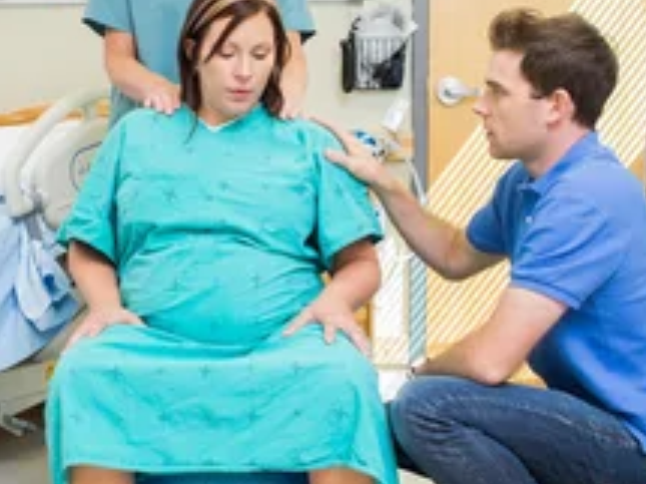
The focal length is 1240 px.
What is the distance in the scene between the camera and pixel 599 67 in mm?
1958

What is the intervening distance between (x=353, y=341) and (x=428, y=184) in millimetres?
2156

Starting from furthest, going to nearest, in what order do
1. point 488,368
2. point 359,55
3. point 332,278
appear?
point 359,55 → point 332,278 → point 488,368

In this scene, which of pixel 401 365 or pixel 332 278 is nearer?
pixel 332 278

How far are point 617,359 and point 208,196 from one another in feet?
2.24

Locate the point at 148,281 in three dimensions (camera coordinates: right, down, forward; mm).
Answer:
(-295, 66, 2084)

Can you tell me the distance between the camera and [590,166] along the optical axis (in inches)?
75.5

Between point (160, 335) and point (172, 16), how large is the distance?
0.78 meters

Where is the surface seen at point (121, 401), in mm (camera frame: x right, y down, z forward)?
(-303, 240, 1855)

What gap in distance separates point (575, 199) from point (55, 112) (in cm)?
134

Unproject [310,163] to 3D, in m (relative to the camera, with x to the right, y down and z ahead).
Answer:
(-0.02, -0.13, 2.15)

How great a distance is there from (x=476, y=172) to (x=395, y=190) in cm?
201

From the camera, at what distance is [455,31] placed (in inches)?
161

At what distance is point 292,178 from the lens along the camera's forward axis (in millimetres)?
2123

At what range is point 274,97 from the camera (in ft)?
7.07

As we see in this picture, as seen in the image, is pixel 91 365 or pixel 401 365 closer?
pixel 91 365

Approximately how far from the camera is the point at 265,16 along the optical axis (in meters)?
2.04

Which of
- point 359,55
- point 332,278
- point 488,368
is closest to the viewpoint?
point 488,368

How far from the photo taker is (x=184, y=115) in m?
2.15

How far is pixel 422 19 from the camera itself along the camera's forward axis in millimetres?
4073

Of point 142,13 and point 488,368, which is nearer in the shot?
point 488,368

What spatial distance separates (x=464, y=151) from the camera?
412cm

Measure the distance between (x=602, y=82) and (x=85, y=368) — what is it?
90cm
